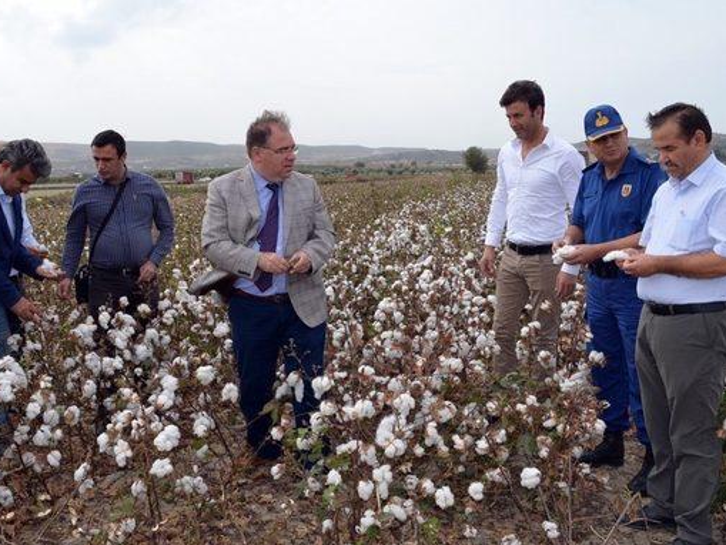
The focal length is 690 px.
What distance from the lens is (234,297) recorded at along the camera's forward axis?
12.8 ft

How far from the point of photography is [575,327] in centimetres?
409

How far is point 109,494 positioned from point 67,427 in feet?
2.51

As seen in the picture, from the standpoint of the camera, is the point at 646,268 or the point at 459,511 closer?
the point at 646,268

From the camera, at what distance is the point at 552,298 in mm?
4501

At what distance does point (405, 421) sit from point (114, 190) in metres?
2.80

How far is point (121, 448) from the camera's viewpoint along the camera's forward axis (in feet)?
9.27

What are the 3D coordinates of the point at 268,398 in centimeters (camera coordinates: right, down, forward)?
(-57, 76, 417)

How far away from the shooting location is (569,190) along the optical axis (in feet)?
14.6

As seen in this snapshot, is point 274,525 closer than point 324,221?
Yes

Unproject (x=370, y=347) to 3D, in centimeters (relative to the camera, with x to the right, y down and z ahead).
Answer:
(4, 46, 429)

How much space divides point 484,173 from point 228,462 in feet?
157

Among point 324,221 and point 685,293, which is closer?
point 685,293

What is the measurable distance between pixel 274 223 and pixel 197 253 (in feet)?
21.0

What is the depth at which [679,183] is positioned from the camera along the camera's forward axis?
3094mm

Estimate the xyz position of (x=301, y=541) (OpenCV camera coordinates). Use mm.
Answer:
(-310, 1354, 3477)

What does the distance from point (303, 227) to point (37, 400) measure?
1.62 meters

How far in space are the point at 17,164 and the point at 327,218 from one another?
5.66ft

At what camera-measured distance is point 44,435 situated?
345 cm

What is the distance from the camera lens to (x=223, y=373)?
15.9 feet

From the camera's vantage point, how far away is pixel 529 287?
180 inches
